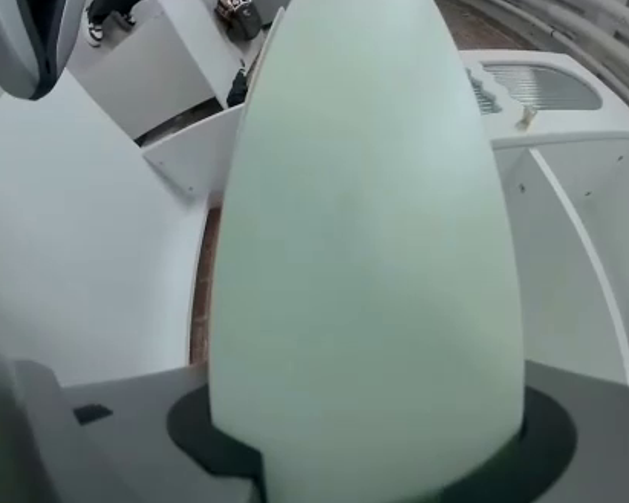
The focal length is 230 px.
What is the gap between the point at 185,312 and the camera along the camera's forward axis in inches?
24.23

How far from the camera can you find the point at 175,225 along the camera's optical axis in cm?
70.3

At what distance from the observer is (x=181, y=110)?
1.026 meters

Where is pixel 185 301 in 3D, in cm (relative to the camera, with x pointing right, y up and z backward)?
(-36.0, -14.1, -62.6)

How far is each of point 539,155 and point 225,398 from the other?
38.6 centimetres

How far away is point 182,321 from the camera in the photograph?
60.9 centimetres

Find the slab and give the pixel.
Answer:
[366,214]

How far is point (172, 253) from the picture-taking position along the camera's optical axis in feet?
2.221

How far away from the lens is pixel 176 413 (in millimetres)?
56

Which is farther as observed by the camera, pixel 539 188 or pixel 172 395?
pixel 539 188

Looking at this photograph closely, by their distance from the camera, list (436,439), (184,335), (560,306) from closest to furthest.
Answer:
1. (436,439)
2. (560,306)
3. (184,335)

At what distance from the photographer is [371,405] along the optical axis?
1.86 inches

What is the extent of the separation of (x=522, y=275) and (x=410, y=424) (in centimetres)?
40.0

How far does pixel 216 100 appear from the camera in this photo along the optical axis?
105.4cm

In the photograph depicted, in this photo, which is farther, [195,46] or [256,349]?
[195,46]

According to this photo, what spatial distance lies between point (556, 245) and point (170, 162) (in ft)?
2.885

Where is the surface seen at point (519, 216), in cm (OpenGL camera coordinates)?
(31.5, 5.2, -26.9)

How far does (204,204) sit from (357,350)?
31.12 inches
